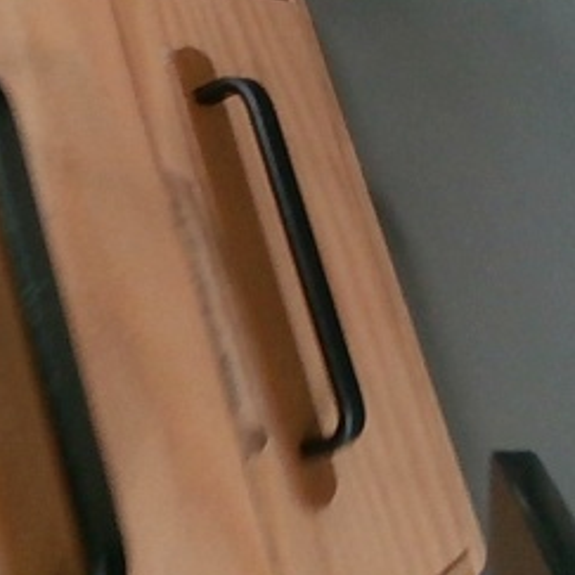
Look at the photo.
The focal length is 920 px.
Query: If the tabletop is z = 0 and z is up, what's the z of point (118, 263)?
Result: 21 cm.
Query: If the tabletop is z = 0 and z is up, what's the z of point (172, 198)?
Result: 17 cm.
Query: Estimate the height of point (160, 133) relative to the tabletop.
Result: 17 cm.
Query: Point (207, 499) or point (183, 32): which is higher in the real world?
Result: Point (207, 499).
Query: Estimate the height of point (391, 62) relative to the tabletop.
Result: 0 cm.
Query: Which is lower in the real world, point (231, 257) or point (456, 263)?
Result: Point (456, 263).
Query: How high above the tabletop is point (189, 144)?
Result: 15 cm.
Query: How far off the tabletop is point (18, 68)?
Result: 23 cm.
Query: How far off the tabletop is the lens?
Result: 45 cm.
